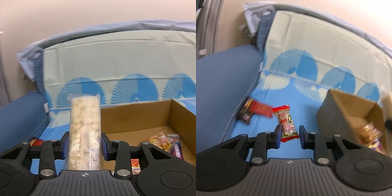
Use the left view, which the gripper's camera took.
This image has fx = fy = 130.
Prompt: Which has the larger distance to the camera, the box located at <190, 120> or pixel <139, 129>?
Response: pixel <139, 129>

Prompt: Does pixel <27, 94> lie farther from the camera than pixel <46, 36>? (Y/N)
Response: N

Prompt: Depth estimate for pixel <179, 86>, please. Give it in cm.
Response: 65.8 cm

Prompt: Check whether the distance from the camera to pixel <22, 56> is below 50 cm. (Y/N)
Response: N

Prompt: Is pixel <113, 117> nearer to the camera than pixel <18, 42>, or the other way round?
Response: pixel <113, 117>

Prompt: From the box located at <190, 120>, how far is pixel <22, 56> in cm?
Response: 96.9 cm

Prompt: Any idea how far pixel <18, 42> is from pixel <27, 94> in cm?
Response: 51.0 cm

